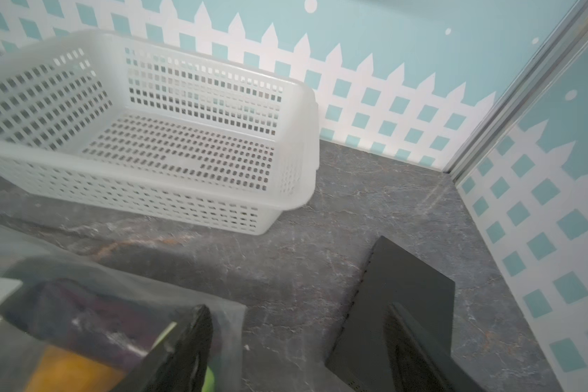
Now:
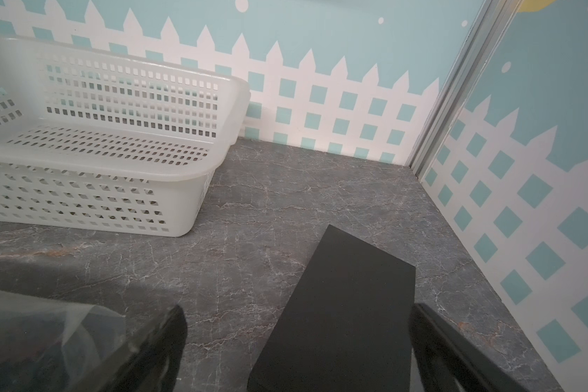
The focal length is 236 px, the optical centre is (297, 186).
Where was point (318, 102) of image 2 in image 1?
[370, 103]
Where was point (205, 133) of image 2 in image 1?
[265, 130]
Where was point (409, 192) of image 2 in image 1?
[448, 202]
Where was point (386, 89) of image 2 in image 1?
[439, 98]
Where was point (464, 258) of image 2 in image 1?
[494, 274]
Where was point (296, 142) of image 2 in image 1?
[342, 139]
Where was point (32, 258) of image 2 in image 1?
[154, 244]
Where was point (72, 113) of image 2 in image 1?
[151, 103]
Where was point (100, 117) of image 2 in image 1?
[175, 109]
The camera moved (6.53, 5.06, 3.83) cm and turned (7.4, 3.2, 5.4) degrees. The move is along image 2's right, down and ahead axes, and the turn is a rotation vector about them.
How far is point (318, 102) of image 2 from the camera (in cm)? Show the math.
In image 1: (370, 103)
Lens distortion: small
Without the rotation = (370, 103) rotated by (-7.4, -3.2, -5.4) degrees = (347, 131)
Parallax in x = 347 − 318 = 29 px
Pixels from centre = 347 − 297 = 50 px
Depth = (focal length × move right − pixels from centre × move ahead) / parallax = (236 × 6.53 − 50 × 3.83) / 29 = (1541.08 − 191.5) / 29 = 1349.58 / 29 = 46.5 cm
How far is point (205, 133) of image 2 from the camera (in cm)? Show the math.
In image 1: (265, 130)
Lens distortion: small
Without the rotation = (265, 130) rotated by (-7.4, -3.2, -5.4) degrees = (249, 165)
Parallax in x = 249 − 205 = 44 px
Pixels from centre = 249 − 297 = -48 px
Depth = (focal length × move right − pixels from centre × move ahead) / parallax = (236 × 6.53 − (-48) × 3.83) / 44 = (1541.08 − (-183.84)) / 44 = 1724.92 / 44 = 39.2 cm
